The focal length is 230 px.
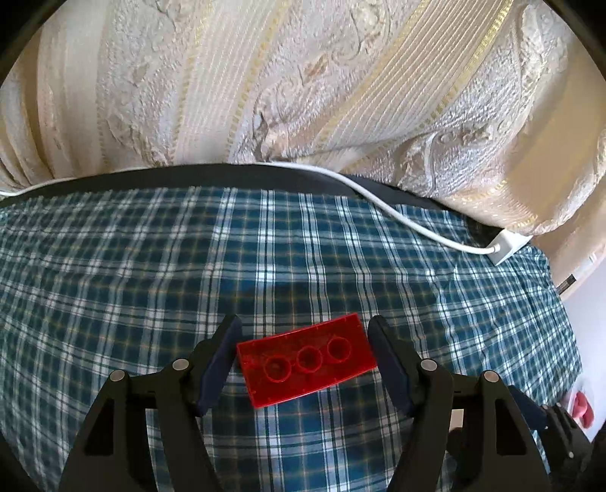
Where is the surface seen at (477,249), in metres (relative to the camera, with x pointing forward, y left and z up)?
(0.212, -0.196, 0.009)

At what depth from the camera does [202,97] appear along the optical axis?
16.9 cm

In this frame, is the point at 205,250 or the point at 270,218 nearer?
the point at 205,250

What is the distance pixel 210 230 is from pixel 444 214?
28.1cm

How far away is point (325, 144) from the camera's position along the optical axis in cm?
21.5

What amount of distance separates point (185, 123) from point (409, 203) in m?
0.270

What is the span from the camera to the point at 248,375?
0.097 metres

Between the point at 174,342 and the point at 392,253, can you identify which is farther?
the point at 392,253

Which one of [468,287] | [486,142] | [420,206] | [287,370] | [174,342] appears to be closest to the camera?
[287,370]

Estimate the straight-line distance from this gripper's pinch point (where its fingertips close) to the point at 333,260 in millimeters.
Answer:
70

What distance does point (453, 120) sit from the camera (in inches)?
5.67

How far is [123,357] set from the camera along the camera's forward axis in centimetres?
10.6

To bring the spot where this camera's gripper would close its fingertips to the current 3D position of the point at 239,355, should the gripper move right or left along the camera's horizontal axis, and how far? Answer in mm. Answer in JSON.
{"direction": "left", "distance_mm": 30}

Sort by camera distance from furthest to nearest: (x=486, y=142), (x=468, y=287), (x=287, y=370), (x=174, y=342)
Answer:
1. (x=468, y=287)
2. (x=486, y=142)
3. (x=174, y=342)
4. (x=287, y=370)

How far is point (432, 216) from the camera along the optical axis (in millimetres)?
261

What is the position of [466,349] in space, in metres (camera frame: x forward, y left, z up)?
(0.156, -0.142, -0.081)

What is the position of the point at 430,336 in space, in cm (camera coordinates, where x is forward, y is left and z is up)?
(15.9, -10.1, -6.4)

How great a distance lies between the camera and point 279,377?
0.099 metres

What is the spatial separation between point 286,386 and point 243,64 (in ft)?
0.781

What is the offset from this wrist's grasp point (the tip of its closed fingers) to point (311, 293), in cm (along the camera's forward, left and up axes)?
(3.5, -0.5, 0.8)

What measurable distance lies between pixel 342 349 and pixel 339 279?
2.92 inches

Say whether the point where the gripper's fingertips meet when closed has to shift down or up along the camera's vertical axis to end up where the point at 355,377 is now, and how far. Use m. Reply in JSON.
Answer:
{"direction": "down", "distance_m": 0.043}

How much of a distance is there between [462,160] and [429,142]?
1.59 inches

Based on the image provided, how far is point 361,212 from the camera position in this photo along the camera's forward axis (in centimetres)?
23.6

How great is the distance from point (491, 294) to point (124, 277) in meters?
0.359

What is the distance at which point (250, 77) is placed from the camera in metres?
0.157

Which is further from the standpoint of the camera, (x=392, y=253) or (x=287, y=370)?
(x=392, y=253)
